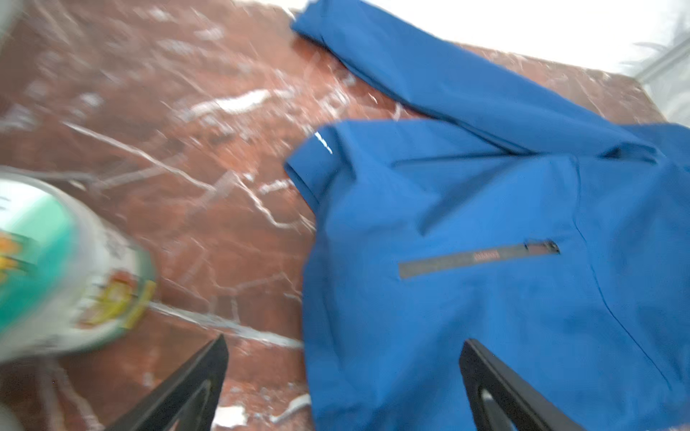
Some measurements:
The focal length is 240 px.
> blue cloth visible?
Yes
